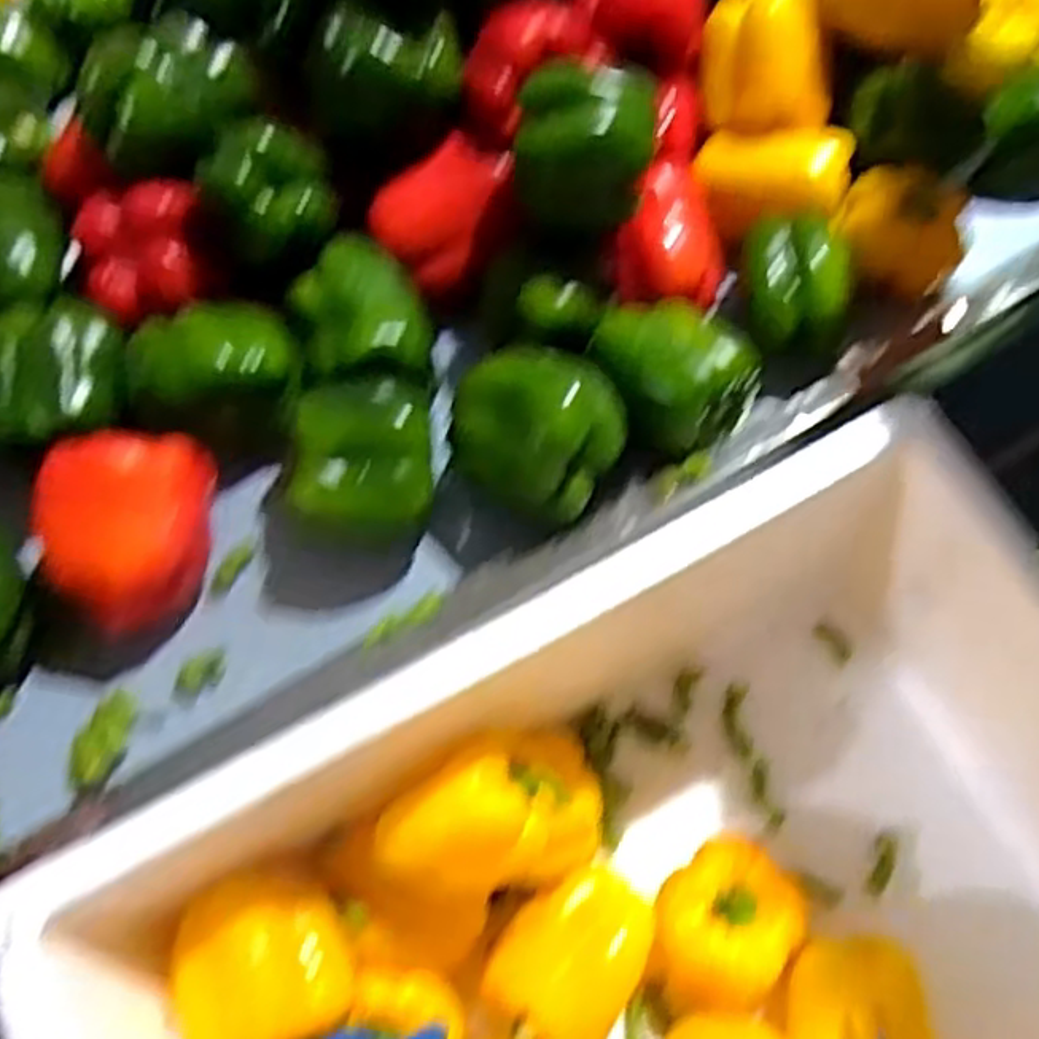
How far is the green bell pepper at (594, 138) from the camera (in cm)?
58.3
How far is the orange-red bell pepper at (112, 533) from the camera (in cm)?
56.2
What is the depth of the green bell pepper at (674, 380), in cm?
60.0
